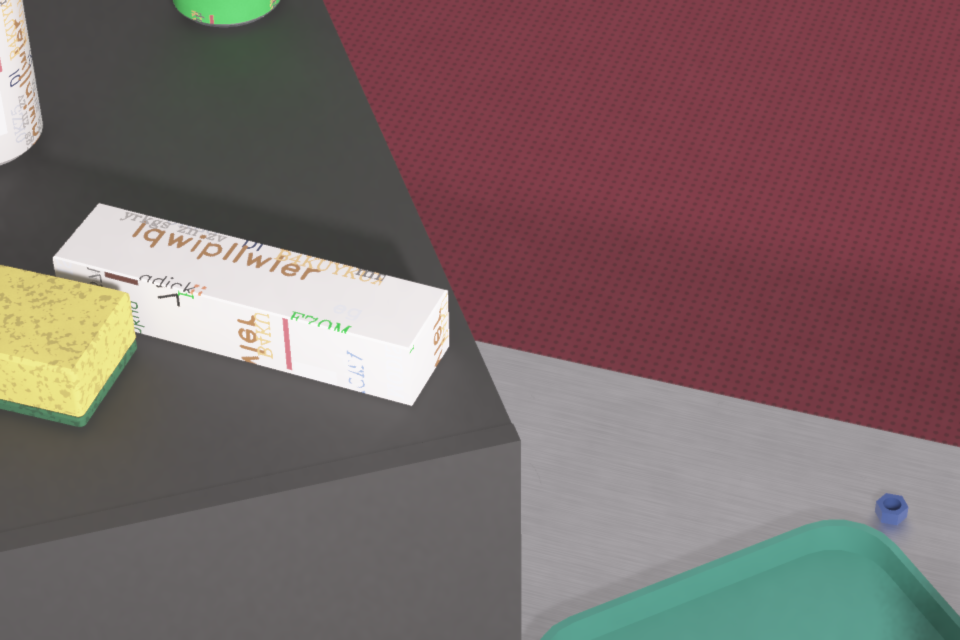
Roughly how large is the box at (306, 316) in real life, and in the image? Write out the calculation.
Real size ≈ 20.3 cm
Edges: (56, 254), (445, 351)
Apparent size = √((445 - 56)² + (351 - 254)²) = 401 px
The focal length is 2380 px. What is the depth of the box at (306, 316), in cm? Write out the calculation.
Distance from the camera = focal length · real size / apparent size = 2380 · 20.3 / 401 = 120.5 cm
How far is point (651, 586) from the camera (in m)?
1.556
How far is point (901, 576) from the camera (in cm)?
157.6
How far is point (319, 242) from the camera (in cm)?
126.6
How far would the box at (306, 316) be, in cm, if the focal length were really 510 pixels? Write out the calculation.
Distance from the camera = focal length · real size / apparent size = 510 · 20.3 / 401 = 25.8 cm
